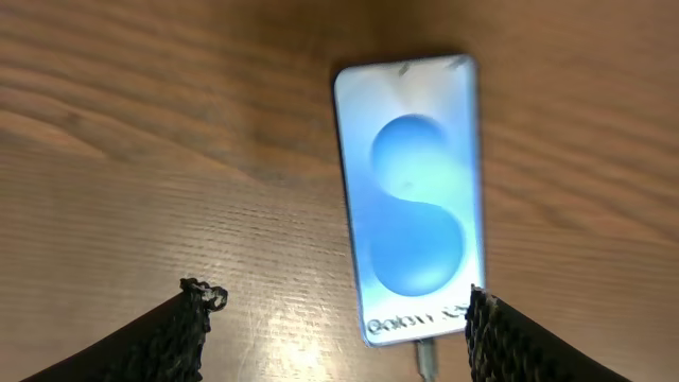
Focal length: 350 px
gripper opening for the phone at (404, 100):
7.5cm
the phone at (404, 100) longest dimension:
15.7cm
